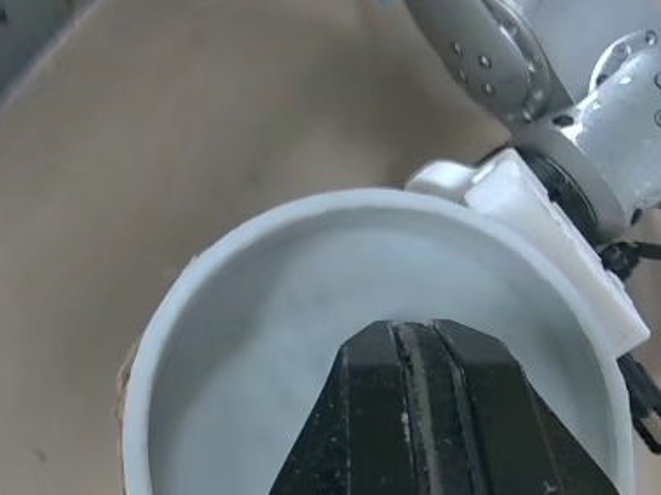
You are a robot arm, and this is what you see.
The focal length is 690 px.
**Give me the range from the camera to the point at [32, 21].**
roughly 0.355 meters

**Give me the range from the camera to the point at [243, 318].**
roughly 0.097 meters

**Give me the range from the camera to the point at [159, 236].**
roughly 0.231 meters

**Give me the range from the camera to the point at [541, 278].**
roughly 0.102 meters

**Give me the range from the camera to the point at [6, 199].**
roughly 0.225 meters

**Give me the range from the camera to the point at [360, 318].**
roughly 0.102 meters

